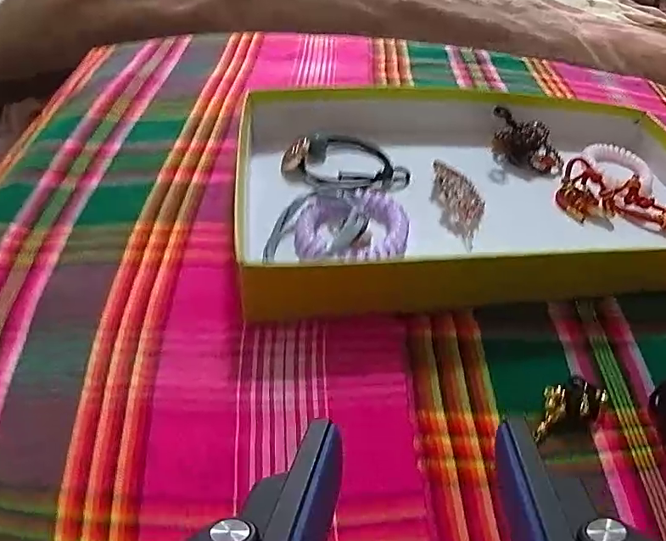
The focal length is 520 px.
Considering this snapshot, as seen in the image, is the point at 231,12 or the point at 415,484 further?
the point at 231,12

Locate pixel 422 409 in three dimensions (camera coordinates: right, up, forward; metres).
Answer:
(0.031, -0.050, 0.181)

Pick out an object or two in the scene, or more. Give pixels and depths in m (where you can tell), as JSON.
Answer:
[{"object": "plaid cloth", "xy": [107, 382], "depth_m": 0.184}, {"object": "purple coil band", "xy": [353, 226]}, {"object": "yellow-rimmed white tray", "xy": [497, 281], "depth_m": 0.204}, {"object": "black hair tie", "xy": [344, 157]}]

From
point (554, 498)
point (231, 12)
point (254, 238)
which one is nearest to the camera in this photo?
point (554, 498)

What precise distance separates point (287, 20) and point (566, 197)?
566 millimetres

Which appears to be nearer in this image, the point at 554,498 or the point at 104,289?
the point at 554,498

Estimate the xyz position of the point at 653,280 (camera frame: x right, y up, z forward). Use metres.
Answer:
(0.154, -0.003, 0.219)

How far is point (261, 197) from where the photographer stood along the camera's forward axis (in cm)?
26.5

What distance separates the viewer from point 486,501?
15.5 cm

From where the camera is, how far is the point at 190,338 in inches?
7.92

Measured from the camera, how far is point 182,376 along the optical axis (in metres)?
0.188

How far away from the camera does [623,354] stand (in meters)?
0.201

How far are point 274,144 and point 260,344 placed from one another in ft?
0.471

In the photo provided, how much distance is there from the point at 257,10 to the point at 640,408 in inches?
28.07

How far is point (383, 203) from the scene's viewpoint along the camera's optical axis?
252mm

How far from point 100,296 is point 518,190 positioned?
0.735 feet

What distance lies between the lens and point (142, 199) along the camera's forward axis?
0.864 feet

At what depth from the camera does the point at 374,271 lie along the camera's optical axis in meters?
0.191
